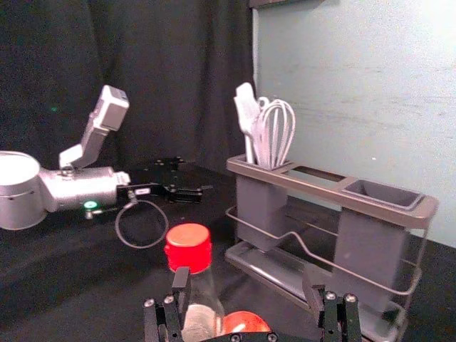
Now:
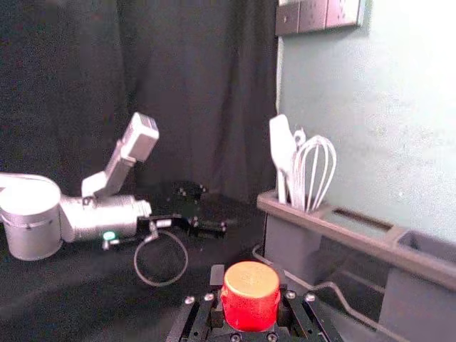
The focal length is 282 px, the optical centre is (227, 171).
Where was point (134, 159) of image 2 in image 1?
[107, 129]
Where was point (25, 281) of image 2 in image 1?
[14, 254]
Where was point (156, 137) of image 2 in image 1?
[126, 106]
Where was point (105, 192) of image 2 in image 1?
[82, 162]
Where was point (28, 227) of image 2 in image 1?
[10, 197]
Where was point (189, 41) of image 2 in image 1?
[162, 16]
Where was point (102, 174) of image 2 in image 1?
[78, 146]
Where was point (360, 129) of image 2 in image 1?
[334, 98]
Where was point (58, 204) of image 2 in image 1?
[38, 175]
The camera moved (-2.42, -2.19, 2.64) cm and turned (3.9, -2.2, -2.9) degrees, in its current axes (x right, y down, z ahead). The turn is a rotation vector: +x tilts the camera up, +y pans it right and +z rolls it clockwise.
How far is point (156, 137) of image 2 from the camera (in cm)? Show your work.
In image 1: (126, 106)
Lens distortion: small
With the camera's turn undone = (126, 106) rotated by (-3.9, 2.2, 2.9) degrees = (142, 122)
Shift in y = 122 - 137 = -15 px
Pixels from centre = 122 - 171 = -49 px
Depth = (focal length × move down - pixels from centre × move ahead) / shift = (282 × (-2.19) - (-49) × 2.64) / (-15) = (-617.58 - (-129.36)) / (-15) = -488.22 / (-15) = 32.5 cm
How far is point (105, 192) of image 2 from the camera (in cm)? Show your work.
In image 1: (82, 162)
Lens distortion: small
With the camera's turn undone = (82, 162) rotated by (-3.9, 2.2, 2.9) degrees = (96, 174)
Shift in y = 174 - 192 = -18 px
Pixels from centre = 174 - 171 = 3 px
Depth = (focal length × move down - pixels from centre × move ahead) / shift = (282 × (-2.19) - 3 × 2.64) / (-18) = (-617.58 - 7.92) / (-18) = -625.5 / (-18) = 34.8 cm
